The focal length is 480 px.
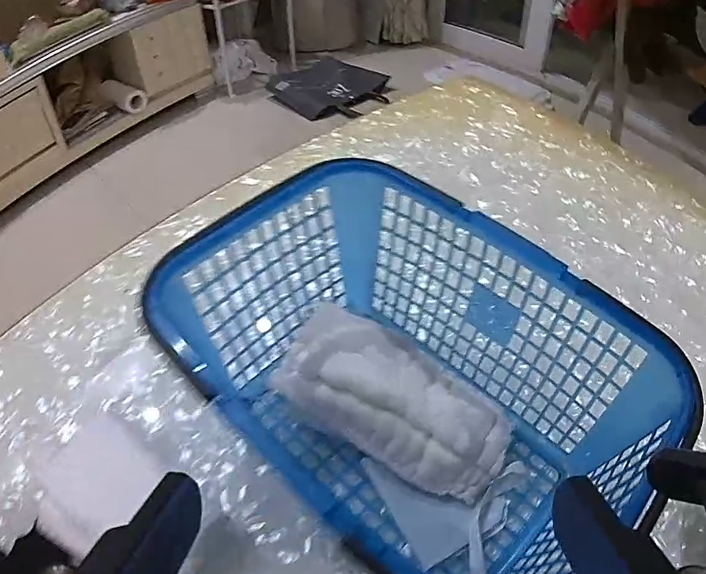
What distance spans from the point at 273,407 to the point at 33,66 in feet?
4.527

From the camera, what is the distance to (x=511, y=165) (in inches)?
21.17

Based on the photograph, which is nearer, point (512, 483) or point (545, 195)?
point (512, 483)

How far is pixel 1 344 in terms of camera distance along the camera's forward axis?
0.388 metres

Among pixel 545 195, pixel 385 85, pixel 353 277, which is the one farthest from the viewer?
pixel 385 85

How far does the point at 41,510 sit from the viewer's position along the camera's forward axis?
10.01 inches

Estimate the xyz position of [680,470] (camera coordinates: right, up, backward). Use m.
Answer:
(0.090, -0.048, -0.102)

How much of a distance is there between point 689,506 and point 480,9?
7.119 feet

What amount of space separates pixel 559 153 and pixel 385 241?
0.362 meters

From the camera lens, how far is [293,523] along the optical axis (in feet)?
0.930

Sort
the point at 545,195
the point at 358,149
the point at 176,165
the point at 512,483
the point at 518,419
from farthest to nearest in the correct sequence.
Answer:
the point at 176,165 → the point at 358,149 → the point at 545,195 → the point at 518,419 → the point at 512,483

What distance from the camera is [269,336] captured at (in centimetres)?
32.6

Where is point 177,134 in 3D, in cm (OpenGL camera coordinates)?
(-58.0, 51.6, -146.8)

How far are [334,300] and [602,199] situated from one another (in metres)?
0.352

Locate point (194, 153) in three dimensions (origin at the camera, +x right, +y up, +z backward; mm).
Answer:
(-482, 416, -1378)

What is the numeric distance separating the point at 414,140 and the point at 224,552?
1.605ft

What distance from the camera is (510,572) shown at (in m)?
0.236

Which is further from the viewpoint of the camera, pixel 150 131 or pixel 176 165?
pixel 150 131

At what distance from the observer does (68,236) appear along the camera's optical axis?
115.9cm

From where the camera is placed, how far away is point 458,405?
293mm

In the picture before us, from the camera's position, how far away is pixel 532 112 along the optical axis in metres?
0.637

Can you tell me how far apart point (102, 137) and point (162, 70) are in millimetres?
306

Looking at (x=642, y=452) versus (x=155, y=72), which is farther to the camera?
(x=155, y=72)
